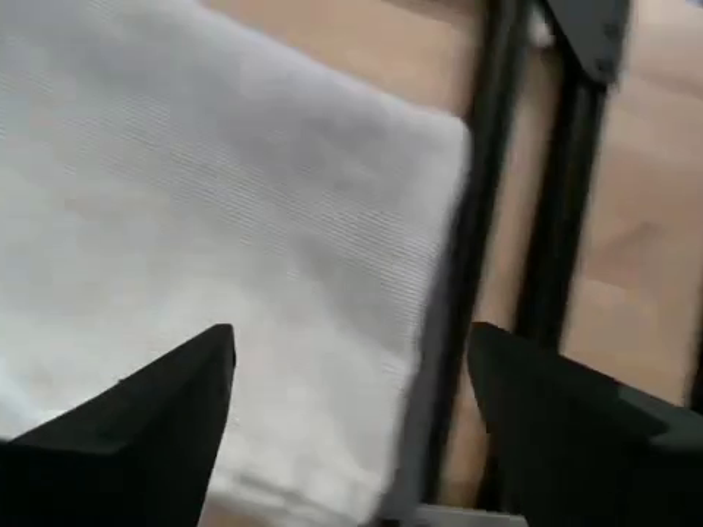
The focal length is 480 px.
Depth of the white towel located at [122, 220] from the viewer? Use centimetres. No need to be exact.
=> 21 cm
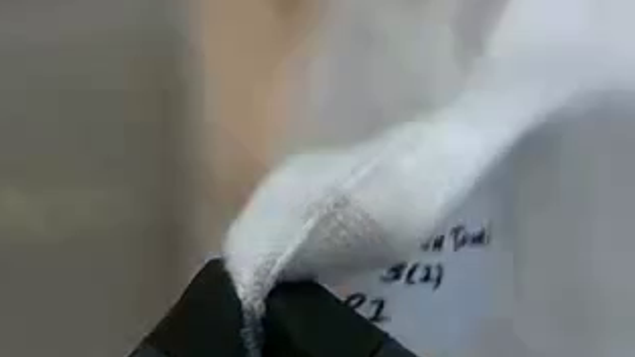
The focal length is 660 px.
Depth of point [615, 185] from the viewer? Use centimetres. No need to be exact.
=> 44 cm
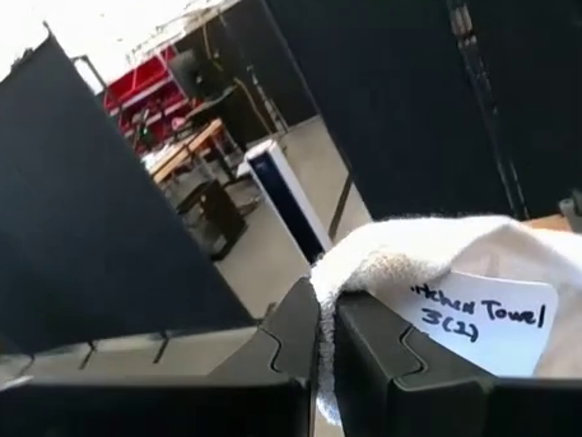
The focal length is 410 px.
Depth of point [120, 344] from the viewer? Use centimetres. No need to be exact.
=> 305 cm
